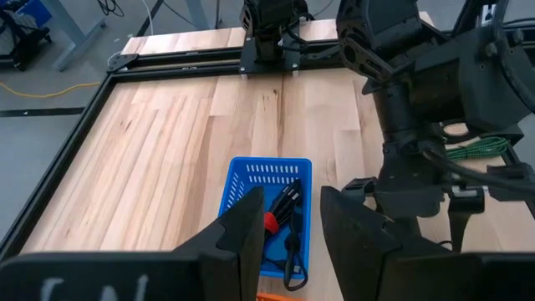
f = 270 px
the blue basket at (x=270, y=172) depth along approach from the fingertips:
27cm
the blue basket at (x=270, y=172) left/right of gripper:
left
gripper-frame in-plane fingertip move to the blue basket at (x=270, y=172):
1cm to the left, 11cm down
